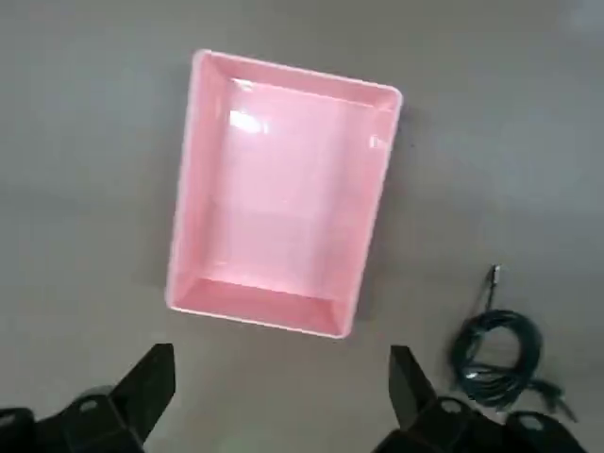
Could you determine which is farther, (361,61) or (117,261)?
(117,261)

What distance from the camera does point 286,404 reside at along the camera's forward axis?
0.60 meters

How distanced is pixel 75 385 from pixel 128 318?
0.16 meters

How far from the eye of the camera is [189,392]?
1.974 feet

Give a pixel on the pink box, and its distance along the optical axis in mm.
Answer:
[283,189], 531 mm

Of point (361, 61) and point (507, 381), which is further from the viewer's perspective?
point (507, 381)

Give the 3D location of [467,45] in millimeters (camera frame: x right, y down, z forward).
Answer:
(219, -248, 484)

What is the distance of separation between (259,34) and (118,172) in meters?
0.28

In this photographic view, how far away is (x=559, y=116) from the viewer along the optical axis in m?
0.50

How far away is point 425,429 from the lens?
3.36 inches

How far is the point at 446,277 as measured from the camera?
0.56m

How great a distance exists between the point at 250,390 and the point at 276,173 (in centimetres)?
35.6

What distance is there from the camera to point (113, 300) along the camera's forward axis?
1.870 feet

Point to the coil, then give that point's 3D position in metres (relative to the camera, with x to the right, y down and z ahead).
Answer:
[499, 348], at (0.316, 0.188, 0.585)

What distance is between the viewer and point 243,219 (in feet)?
1.78

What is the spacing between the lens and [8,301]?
0.57 metres

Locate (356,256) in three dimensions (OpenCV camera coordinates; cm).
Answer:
(6.9, 3.2, 48.2)

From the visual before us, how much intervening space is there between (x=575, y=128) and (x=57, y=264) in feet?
2.57
